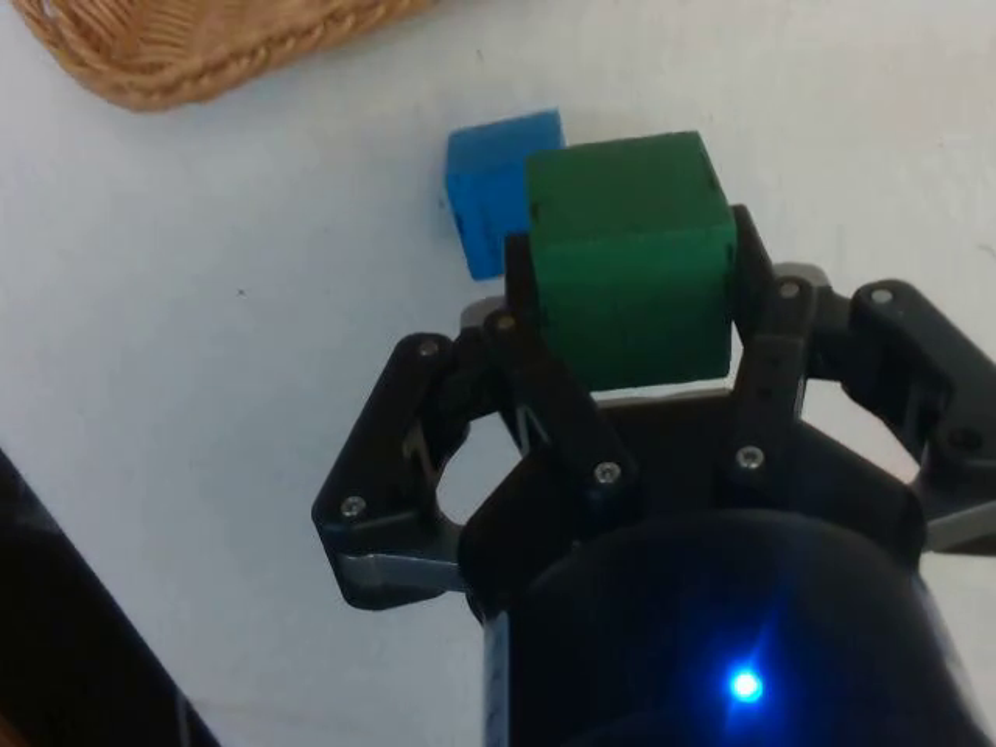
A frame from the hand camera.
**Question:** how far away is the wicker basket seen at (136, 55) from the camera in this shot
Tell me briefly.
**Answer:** 35.0 centimetres.

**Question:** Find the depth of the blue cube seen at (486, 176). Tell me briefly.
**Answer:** The blue cube seen at (486, 176) sits about 37.9 centimetres away.

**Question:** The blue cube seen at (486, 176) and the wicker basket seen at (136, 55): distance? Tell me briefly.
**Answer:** About 13.6 centimetres.

